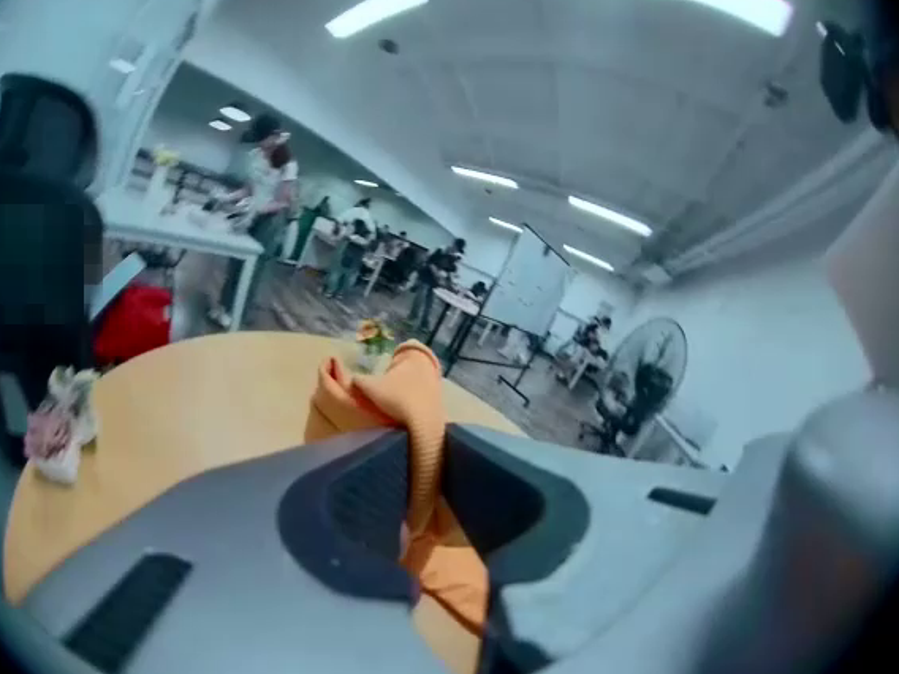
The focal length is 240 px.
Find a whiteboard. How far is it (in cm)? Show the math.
Position in the image: (532, 283)
Edges: (512, 325), (548, 247)
Apparent span = sqrt((548 - 512)**2 + (325 - 247)**2) = 86 px
Actual span ~ 82.6 cm
Distance from the camera = focal length * actual span / apparent span = 240 * 82.6 / 86 = 230.5 cm
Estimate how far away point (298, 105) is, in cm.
241.6
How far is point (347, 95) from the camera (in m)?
2.723
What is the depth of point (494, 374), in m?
3.152
